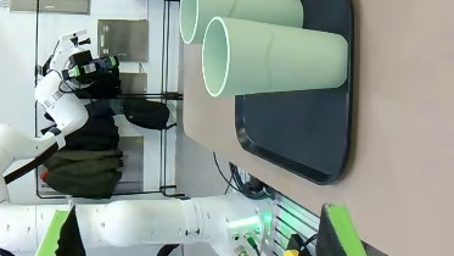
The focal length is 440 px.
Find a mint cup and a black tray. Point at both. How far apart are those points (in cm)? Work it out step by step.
Mint cup: at (250, 56), depth ≈ 44.4 cm
Black tray: at (298, 129), depth ≈ 61.3 cm
Gap in the image plane ≈ 12.8 cm
Depth gap = 61.3 − 44.4 = 16.9 cm
Straight-line distance = √(gap in the image plane² + depth gap²) = √(12.8² + 16.9²) = 21.2 cm
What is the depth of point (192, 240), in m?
1.011
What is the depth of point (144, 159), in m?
4.486
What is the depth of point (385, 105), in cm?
43.8
